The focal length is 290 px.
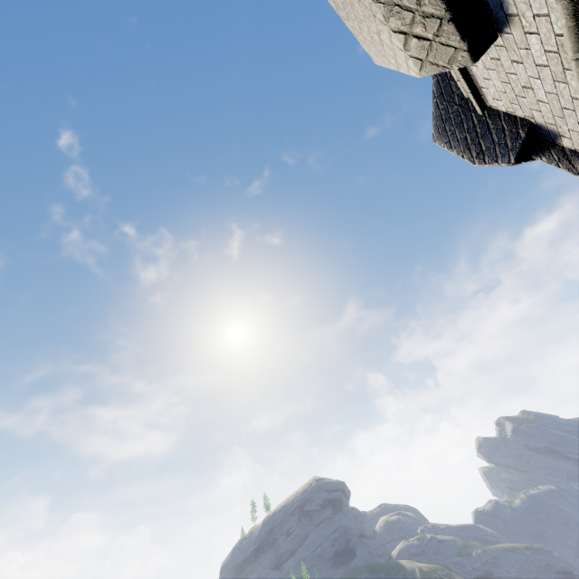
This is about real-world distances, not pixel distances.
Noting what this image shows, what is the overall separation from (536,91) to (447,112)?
6.43ft

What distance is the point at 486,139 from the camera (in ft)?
14.1

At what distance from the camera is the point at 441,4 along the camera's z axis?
8.50 ft

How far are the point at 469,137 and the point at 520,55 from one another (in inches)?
71.2

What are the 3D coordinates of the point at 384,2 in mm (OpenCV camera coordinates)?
(936, -2818, 2840)

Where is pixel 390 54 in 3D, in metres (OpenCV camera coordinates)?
(1.26, -2.93, 3.61)

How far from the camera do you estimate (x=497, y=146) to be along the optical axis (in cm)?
416

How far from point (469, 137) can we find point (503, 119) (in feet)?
2.05

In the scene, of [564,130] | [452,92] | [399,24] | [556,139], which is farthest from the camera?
[452,92]

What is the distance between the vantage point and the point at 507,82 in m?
3.37

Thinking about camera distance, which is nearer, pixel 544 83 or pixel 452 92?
pixel 544 83

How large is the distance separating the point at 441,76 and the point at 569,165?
2.52 meters

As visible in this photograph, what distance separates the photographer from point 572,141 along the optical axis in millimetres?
3373

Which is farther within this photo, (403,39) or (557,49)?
(403,39)

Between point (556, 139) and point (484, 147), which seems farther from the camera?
point (484, 147)

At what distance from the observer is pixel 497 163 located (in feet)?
13.9

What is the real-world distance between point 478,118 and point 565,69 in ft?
6.23

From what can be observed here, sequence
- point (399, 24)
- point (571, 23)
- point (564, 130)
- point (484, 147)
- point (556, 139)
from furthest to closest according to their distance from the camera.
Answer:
point (484, 147) → point (556, 139) → point (564, 130) → point (399, 24) → point (571, 23)

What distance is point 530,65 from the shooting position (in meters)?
2.87

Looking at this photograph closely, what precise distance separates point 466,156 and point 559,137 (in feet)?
4.38

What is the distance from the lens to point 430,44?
3.03m

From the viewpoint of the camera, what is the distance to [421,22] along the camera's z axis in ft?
9.33

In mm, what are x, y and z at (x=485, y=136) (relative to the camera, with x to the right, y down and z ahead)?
(2912, -2280, 4305)
